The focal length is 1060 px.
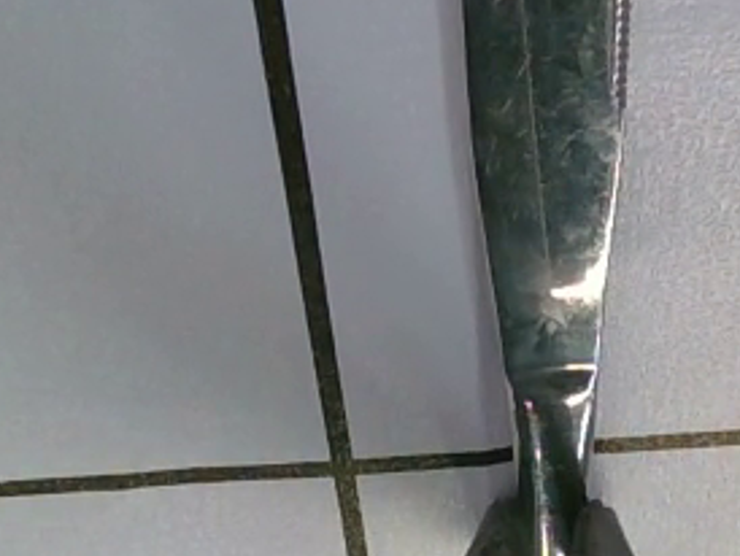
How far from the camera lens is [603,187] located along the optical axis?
10.9 centimetres

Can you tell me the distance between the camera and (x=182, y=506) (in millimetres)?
145

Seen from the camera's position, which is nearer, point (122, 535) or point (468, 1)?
point (468, 1)

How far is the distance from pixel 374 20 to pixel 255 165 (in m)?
0.020

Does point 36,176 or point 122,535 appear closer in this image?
point 36,176

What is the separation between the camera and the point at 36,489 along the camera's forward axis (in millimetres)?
144

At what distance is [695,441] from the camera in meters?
0.137

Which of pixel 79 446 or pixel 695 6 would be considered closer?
pixel 695 6

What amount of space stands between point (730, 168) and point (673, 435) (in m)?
0.040

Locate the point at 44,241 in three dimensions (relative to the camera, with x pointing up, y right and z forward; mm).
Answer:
(3, -34, 122)

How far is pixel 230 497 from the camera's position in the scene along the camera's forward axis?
0.473 feet

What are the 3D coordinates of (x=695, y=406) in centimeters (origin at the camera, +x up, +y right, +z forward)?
(-1.7, 4.3, 13.4)

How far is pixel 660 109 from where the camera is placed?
0.363 ft

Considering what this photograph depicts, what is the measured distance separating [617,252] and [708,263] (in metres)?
0.012

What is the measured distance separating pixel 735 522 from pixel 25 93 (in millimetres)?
107

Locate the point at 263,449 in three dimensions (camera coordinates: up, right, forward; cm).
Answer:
(-2.2, -1.3, 13.9)

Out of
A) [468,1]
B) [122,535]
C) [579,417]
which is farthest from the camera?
[122,535]

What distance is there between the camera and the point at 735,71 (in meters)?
0.108

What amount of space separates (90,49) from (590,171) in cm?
5.0

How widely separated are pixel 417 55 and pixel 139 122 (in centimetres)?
2.9

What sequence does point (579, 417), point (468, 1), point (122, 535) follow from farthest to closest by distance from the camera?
1. point (122, 535)
2. point (579, 417)
3. point (468, 1)

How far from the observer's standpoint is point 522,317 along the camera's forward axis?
118 mm

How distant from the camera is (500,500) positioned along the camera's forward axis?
143 mm
